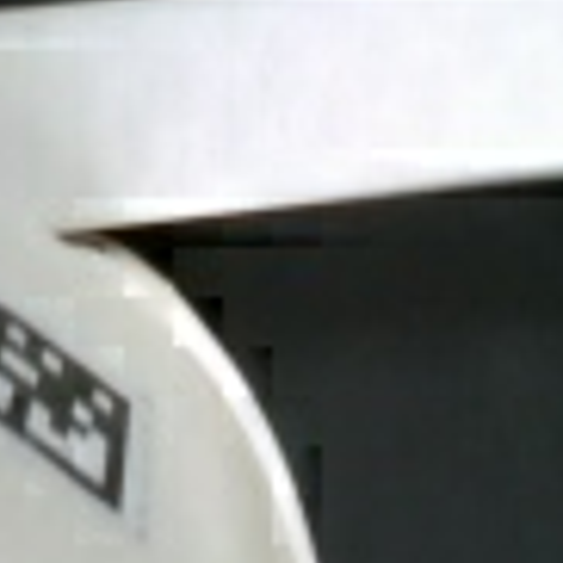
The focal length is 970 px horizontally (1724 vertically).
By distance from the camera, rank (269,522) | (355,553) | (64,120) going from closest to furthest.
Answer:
(64,120)
(269,522)
(355,553)

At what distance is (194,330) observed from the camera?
0.519ft

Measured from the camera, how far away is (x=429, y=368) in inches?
7.79

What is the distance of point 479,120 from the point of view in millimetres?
165

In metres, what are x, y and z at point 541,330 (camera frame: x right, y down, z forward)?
(0.051, 0.006, 0.203)

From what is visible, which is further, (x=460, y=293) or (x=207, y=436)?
(x=460, y=293)

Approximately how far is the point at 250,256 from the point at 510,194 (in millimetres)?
52

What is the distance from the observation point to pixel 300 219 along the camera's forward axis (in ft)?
0.621

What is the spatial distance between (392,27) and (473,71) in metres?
0.014

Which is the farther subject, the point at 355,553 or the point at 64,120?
the point at 355,553

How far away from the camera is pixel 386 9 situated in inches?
6.30

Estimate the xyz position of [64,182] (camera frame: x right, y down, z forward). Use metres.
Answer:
(-0.033, -0.009, 0.148)

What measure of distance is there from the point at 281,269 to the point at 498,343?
44mm

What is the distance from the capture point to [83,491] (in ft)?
0.359

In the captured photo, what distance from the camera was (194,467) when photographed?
174mm

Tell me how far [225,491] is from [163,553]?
0.064m

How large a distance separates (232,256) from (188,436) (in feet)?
0.078

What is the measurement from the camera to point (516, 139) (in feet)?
0.548

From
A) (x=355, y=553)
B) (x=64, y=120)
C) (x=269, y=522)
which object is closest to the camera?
(x=64, y=120)

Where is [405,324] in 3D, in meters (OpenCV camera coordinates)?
(0.024, 0.005, 0.196)

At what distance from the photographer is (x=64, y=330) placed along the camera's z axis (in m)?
0.132

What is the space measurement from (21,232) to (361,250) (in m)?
0.073
